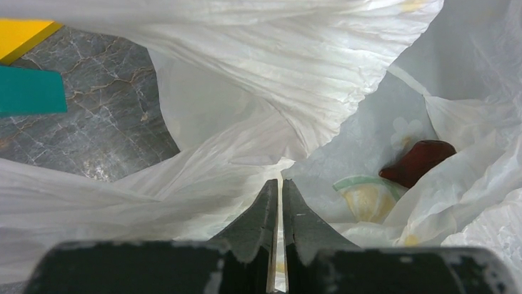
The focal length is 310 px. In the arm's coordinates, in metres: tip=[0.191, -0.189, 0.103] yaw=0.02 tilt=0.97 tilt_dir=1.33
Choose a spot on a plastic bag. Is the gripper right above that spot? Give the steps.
Plastic bag: at (278, 51)
Spot straight below the gripper: (237, 177)
Gap right in the image ≈ -0.022 m, after correcting for the viewing angle (in raw pixels, the point is right of the landing spot)
Gap up in the image ≈ 0.045 m
Image right, in the arm's axes = (cos(yaw), sin(yaw)) = (cos(0.02), sin(0.02)) = (1.000, 0.020)
Image up, in the arm's axes = (-sin(yaw), cos(yaw)) = (-0.020, 1.000)
Move = gap right × image right + gap up × image up = -0.022 × (1.000, 0.020) + 0.045 × (-0.020, 1.000) = (-0.023, 0.045) m
Target = tip + move = (0.191, -0.189) + (-0.023, 0.045) = (0.168, -0.144) m
Length of the move = √((-0.023)² + 0.045²) = 0.051 m
Lined up (within 0.02 m)? 0.051 ≥ 0.02, so no
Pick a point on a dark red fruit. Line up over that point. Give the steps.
Dark red fruit: at (431, 151)
Spot straight below the gripper: (237, 177)
Gap right in the image ≈ 0.164 m
Gap up in the image ≈ 0.022 m
Image right, in the arm's axes = (cos(yaw), sin(yaw)) = (cos(0.02), sin(0.02)) = (1.000, 0.020)
Image up, in the arm's axes = (-sin(yaw), cos(yaw)) = (-0.020, 1.000)
Move = gap right × image right + gap up × image up = 0.164 × (1.000, 0.020) + 0.022 × (-0.020, 1.000) = (0.164, 0.025) m
Target = tip + move = (0.191, -0.189) + (0.164, 0.025) = (0.355, -0.164) m
Length of the move = √(0.164² + 0.025²) = 0.166 m
Lined up before moving (within 0.02 m)? 0.166 ≥ 0.02, so no
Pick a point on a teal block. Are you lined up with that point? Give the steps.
Teal block: at (17, 91)
Spot straight below the gripper: (237, 177)
Gap right in the image ≈ -0.131 m
Gap up in the image ≈ 0.052 m
Image right, in the arm's axes = (cos(yaw), sin(yaw)) = (cos(0.02), sin(0.02)) = (1.000, 0.020)
Image up, in the arm's axes = (-sin(yaw), cos(yaw)) = (-0.020, 1.000)
Move = gap right × image right + gap up × image up = -0.131 × (1.000, 0.020) + 0.052 × (-0.020, 1.000) = (-0.132, 0.049) m
Target = tip + move = (0.191, -0.189) + (-0.132, 0.049) = (0.059, -0.140) m
Length of the move = √((-0.132)² + 0.049²) = 0.141 m
Lined up (within 0.02 m)? 0.141 ≥ 0.02, so no
